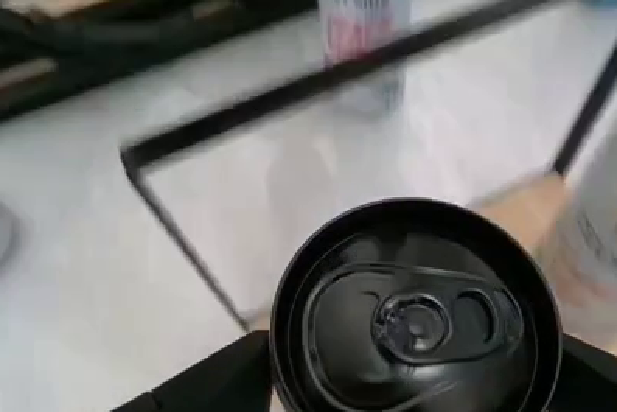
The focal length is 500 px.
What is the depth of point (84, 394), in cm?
29.5
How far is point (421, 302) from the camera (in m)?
0.099
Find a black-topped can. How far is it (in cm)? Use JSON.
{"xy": [417, 327], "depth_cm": 9.7}
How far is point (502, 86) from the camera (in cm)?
39.2
